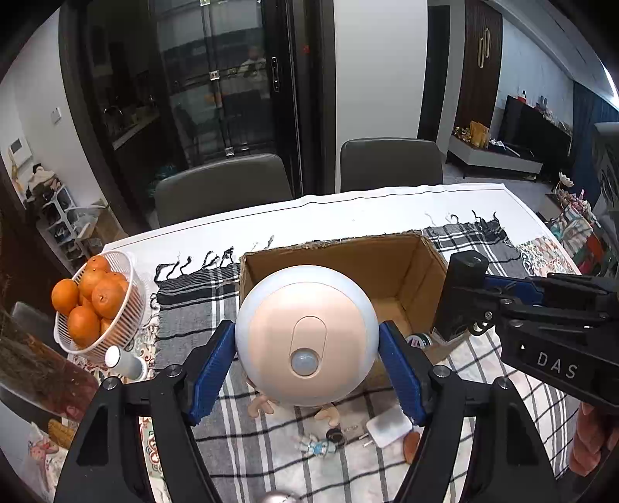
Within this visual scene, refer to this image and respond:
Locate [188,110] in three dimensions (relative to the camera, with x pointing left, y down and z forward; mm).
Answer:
(690, -886, 1048)

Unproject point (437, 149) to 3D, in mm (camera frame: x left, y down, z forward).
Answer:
(-442, -386, 651)

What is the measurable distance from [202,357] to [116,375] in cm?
42.2

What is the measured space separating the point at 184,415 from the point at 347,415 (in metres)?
0.287

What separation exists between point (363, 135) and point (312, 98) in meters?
0.398

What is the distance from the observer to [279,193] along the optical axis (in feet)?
1.974

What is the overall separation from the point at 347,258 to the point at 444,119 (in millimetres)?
3000

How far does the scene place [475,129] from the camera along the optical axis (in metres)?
1.783

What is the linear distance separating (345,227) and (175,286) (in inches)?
15.24

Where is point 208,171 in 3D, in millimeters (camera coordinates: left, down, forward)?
(256, -238, 550)

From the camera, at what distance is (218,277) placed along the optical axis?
0.445 meters

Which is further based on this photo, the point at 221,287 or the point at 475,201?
the point at 475,201

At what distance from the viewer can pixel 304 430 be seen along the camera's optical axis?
0.266 meters

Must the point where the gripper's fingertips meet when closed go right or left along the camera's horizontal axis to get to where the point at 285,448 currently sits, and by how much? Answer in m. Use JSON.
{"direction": "left", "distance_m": 0.029}

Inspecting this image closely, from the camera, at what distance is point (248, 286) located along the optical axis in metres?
0.264

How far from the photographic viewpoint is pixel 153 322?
14.93 inches

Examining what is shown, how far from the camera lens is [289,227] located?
53.2 centimetres

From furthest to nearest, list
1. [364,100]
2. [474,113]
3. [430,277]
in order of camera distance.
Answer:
1. [474,113]
2. [364,100]
3. [430,277]

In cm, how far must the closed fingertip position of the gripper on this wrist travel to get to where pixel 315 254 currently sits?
16.1

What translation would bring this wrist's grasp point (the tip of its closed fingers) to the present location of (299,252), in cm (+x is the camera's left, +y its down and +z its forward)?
(0.9, -4.7, 14.9)

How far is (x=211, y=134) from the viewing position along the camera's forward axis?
1.219 metres

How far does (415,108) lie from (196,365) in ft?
5.541

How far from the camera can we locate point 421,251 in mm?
290

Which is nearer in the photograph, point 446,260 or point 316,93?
point 446,260

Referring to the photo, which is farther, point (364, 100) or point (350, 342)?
point (364, 100)

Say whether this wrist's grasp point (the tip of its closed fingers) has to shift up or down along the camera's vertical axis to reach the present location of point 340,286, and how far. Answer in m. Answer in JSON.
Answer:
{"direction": "up", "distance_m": 0.024}

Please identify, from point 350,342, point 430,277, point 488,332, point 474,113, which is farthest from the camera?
point 474,113
